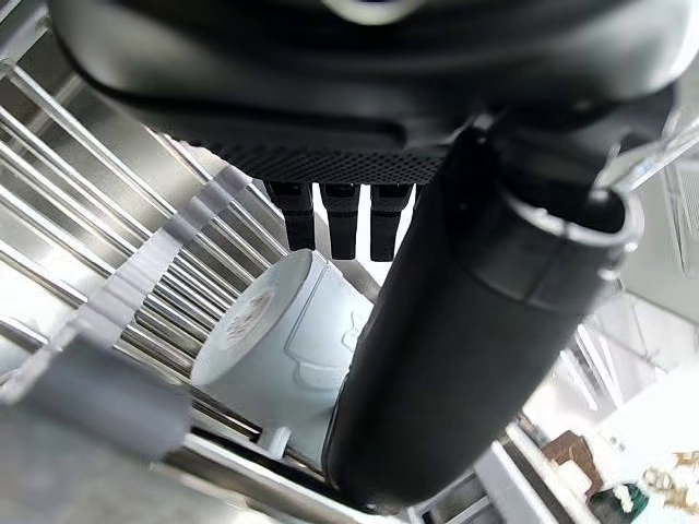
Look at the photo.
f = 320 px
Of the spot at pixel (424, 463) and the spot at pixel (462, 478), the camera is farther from the spot at pixel (462, 478).
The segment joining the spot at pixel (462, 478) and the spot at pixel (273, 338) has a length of 7 inches.
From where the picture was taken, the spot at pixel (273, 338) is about 4 inches away.
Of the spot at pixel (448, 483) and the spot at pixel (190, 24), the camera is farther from the spot at pixel (448, 483).
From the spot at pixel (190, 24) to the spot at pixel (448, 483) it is 3 inches.
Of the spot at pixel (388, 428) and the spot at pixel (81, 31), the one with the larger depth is the spot at pixel (388, 428).
